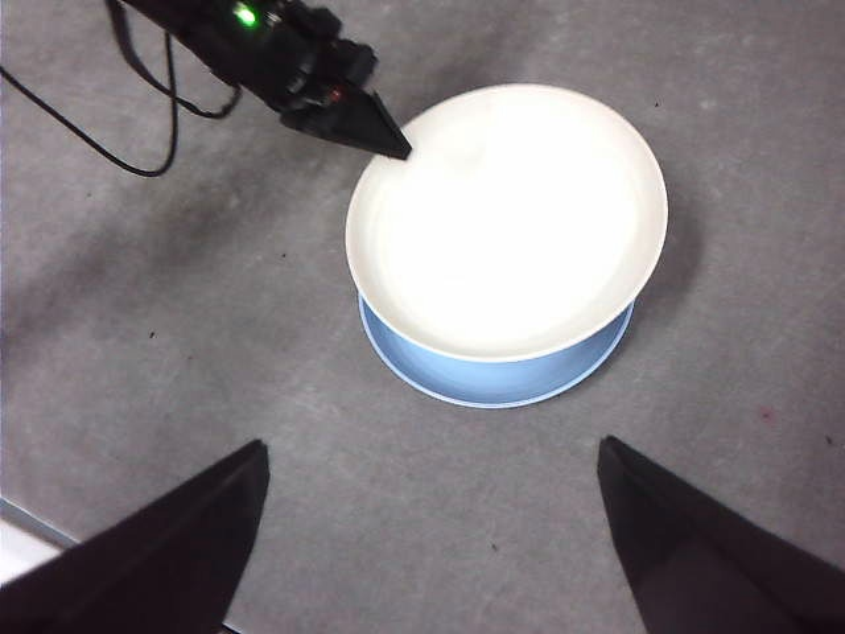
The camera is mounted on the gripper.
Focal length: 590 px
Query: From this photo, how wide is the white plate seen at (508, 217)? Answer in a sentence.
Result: Width-wise, the white plate seen at (508, 217) comes in at 205 millimetres.
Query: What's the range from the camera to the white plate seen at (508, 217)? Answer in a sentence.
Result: The white plate seen at (508, 217) has a depth from the camera of 420 millimetres.
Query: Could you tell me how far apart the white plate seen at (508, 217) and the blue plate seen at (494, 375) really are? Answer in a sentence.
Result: distance from the white plate seen at (508, 217) to the blue plate seen at (494, 375) is roughly 112 millimetres
